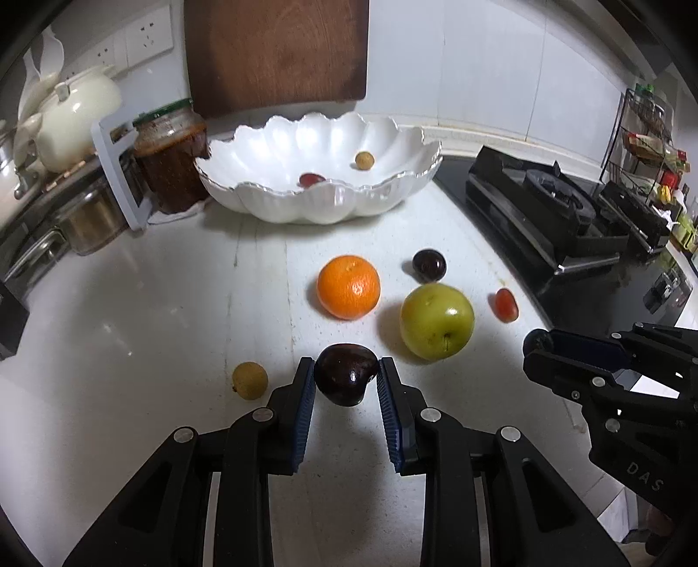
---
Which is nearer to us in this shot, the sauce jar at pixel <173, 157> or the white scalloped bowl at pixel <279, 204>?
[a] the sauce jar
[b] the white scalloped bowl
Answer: [b]
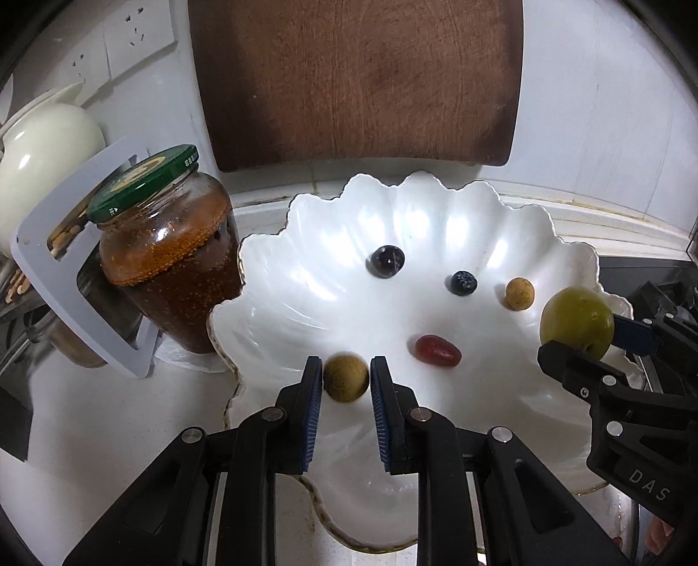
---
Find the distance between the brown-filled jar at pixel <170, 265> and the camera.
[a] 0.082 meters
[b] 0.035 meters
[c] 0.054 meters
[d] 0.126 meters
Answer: [d]
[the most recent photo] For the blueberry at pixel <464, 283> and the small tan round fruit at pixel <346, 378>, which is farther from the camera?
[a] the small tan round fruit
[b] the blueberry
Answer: [b]
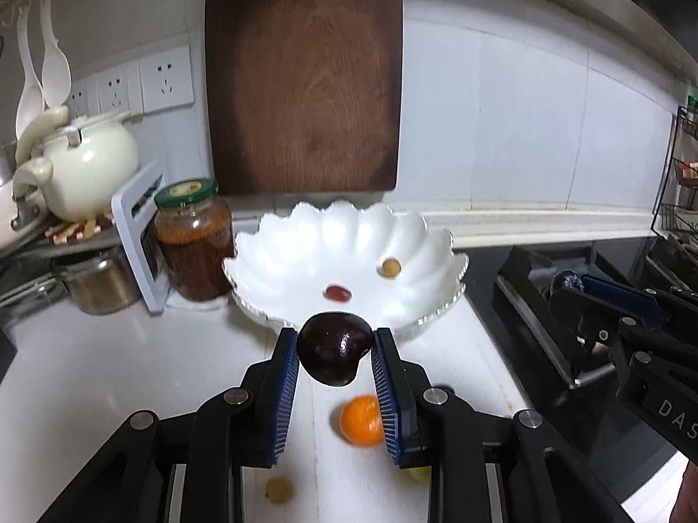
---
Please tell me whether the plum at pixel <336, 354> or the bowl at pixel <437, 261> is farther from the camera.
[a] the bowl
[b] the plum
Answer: [a]
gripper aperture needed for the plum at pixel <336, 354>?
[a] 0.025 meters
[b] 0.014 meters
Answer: [a]
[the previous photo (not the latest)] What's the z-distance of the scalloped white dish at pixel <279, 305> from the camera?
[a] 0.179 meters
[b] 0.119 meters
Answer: [a]
